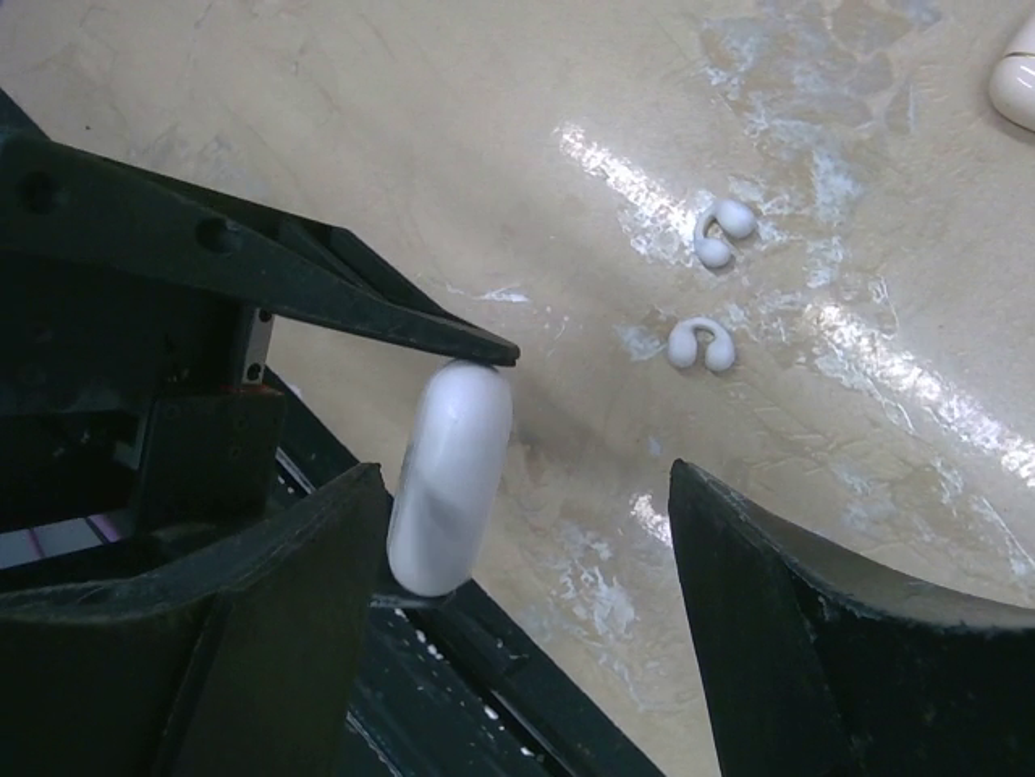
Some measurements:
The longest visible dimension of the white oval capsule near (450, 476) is 66 mm.
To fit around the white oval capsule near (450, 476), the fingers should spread 26 mm.
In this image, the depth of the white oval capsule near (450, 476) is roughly 168 mm.
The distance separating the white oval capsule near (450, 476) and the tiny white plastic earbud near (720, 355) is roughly 142 mm.
